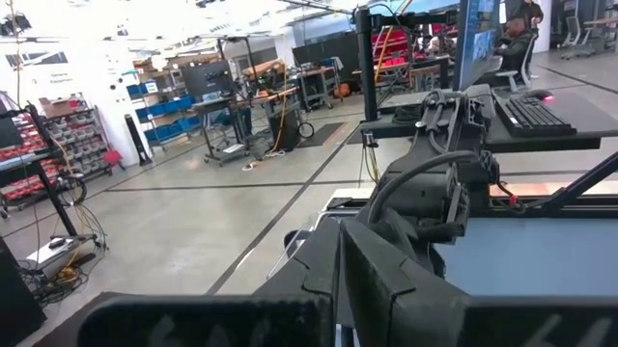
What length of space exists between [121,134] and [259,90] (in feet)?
9.039

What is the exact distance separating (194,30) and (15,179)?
4.094 metres

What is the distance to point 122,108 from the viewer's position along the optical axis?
5574 millimetres

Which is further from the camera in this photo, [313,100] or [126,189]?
[313,100]

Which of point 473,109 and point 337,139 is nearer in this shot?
point 473,109

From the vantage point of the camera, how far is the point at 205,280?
2208 millimetres

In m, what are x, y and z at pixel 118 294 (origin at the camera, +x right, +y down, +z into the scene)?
(-1.391, 0.848, 2.227)

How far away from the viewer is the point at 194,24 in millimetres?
5529

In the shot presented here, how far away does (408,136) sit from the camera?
1.147m

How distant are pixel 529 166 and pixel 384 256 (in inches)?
130.30

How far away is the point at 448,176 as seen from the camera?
26.0 cm

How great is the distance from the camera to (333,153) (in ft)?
14.167

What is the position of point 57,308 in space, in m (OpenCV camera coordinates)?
(-1.829, 0.952, 2.224)

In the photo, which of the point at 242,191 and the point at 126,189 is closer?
the point at 242,191

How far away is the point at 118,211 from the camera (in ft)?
12.701

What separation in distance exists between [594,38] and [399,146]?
190.68 inches

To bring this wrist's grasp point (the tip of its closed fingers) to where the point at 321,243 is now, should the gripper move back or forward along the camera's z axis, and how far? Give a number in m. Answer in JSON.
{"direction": "back", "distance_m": 0.027}

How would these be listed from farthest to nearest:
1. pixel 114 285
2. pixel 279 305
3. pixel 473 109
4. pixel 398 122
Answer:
1. pixel 114 285
2. pixel 398 122
3. pixel 473 109
4. pixel 279 305

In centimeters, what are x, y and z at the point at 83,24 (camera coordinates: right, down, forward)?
(-377.3, -251.9, 511.1)

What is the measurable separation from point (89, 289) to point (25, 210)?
2951 millimetres

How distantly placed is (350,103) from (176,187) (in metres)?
3.911

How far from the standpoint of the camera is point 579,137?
0.910m

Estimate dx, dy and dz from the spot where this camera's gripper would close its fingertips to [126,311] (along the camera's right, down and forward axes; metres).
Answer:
(-0.031, -0.004, -0.075)

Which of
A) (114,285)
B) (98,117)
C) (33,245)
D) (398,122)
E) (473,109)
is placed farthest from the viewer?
(98,117)

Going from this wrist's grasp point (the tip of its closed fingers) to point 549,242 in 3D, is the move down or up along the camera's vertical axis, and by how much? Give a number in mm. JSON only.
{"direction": "down", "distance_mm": 108}

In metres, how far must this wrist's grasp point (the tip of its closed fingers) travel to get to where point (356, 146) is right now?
4.366

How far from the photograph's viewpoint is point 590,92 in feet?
13.381
